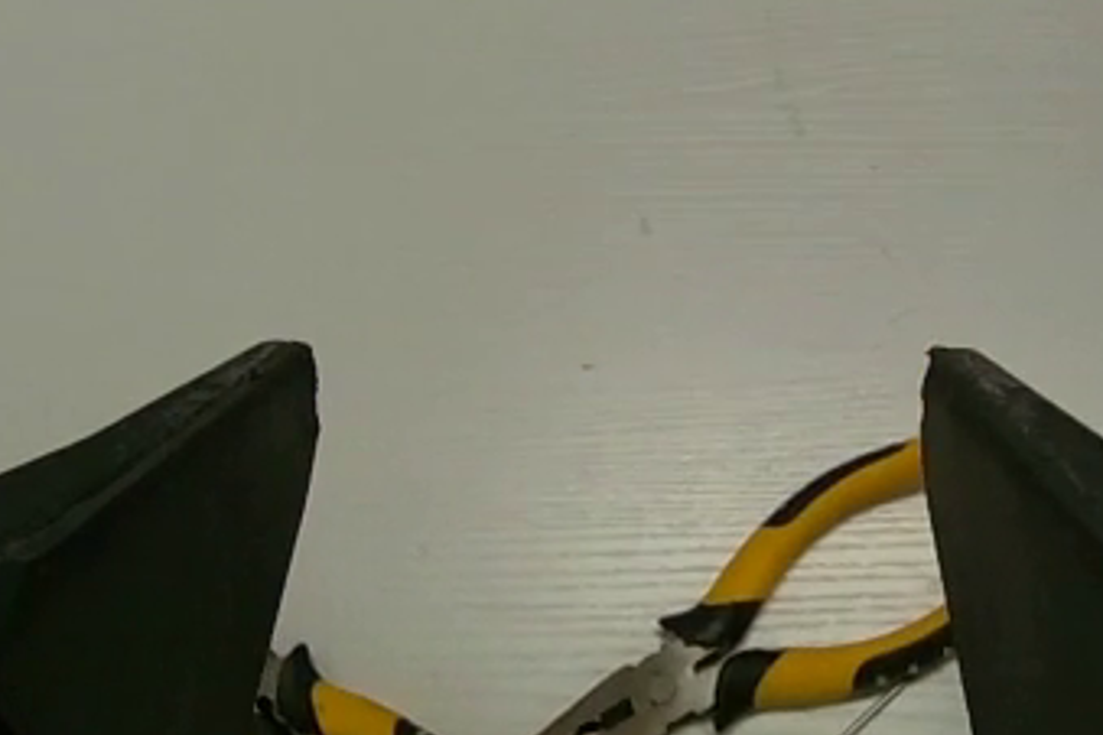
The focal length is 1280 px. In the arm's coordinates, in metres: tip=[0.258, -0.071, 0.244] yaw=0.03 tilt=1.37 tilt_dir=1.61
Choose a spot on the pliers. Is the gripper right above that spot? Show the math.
Pliers: at (701, 674)
Spot straight below the gripper: (666, 679)
Error right in the picture ≈ 0.010 m
Error up in the picture ≈ 0.001 m
Picture right, in the arm's axes = (cos(yaw), sin(yaw)) = (cos(0.03), sin(0.03)) = (1.000, 0.030)
Picture up, in the arm's axes = (-sin(yaw), cos(yaw)) = (-0.030, 1.000)
Move = error right * picture right + error up * picture up = 0.010 * (1.000, 0.030) + 0.001 * (-0.030, 1.000) = (0.010, 0.001) m
New position = tip + move = (0.258, -0.071) + (0.010, 0.001) = (0.268, -0.070) m
Length of the move = sqrt(0.010^2 + 0.001^2) = 0.010 m
Lined up (within 0.02 m)? 0.010 < 0.02, so yes
